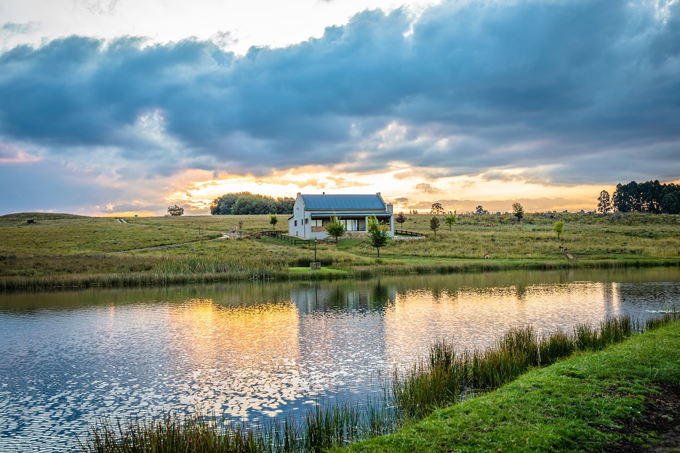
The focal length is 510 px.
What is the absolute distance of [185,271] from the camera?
1561 inches

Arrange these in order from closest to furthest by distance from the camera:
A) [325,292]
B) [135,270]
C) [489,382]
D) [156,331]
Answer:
[489,382], [156,331], [325,292], [135,270]

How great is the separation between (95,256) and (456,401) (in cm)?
4541

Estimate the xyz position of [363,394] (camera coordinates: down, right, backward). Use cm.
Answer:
(392, 55, -1182)

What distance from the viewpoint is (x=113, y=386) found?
13102mm

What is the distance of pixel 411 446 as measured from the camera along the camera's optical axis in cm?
750

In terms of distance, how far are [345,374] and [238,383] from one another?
2796 mm

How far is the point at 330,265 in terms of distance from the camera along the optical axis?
151 feet

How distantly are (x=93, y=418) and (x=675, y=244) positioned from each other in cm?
6648

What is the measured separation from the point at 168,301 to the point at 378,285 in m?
14.3

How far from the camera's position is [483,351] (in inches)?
601

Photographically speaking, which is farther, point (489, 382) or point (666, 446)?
point (489, 382)

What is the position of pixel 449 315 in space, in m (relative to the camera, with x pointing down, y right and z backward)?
(3.95, 4.90, -22.64)

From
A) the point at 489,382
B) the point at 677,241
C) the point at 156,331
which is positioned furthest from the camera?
the point at 677,241

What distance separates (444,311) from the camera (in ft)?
78.1

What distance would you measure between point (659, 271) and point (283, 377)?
3914 centimetres

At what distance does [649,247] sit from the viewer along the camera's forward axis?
5694 cm

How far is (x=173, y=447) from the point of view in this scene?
771cm

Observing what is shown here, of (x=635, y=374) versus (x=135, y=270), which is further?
(x=135, y=270)

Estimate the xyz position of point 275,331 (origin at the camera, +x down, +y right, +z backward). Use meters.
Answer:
(4.16, -2.55, -20.20)

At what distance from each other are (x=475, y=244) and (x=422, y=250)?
28.9 feet

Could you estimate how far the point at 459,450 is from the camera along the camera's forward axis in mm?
7277

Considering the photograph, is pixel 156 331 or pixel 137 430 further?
pixel 156 331
